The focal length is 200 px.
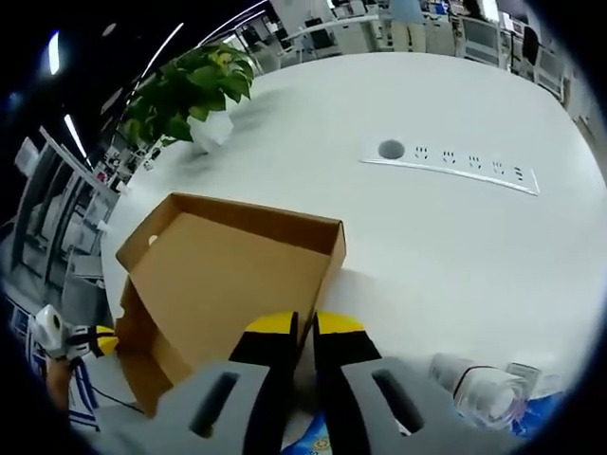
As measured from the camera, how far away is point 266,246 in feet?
0.633

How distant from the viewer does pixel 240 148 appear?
16.62 inches

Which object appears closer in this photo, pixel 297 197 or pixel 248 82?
pixel 297 197

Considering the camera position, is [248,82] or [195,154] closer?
[248,82]

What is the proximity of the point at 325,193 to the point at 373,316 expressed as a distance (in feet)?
0.536

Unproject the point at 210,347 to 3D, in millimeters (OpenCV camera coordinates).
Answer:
(-78, 102, 128)

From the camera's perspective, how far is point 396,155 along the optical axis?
24.9cm

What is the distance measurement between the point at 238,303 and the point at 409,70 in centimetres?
61.8

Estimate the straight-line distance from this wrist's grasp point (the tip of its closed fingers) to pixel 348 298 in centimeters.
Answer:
7.3

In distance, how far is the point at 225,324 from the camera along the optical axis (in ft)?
0.472

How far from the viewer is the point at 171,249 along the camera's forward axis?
9.19 inches

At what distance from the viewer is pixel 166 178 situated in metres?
0.566

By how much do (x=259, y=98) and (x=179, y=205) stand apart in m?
0.491

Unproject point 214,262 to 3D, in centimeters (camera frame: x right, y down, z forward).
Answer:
(-9.6, 4.1, 19.7)

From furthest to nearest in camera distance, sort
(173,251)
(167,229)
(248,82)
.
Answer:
(248,82)
(167,229)
(173,251)

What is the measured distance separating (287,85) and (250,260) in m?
0.595

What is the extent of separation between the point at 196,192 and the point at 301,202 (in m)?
0.279

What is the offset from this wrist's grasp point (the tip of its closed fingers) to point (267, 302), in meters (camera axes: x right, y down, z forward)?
(-0.041, 0.008, 0.023)

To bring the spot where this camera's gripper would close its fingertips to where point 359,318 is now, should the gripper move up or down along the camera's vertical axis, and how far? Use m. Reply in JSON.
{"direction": "down", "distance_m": 0.037}

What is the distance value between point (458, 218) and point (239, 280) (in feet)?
0.792

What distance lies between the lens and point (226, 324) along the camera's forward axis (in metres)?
0.144

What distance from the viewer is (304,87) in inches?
18.80

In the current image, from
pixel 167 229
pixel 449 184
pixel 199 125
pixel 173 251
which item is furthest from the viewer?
pixel 199 125

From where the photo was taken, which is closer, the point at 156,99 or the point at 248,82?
the point at 156,99

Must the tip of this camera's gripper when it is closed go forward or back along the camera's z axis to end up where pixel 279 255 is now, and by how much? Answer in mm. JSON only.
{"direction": "forward", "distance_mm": 55}

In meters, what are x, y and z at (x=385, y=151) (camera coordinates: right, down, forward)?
(0.117, -0.106, 0.260)

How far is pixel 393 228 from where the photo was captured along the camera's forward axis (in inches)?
8.08
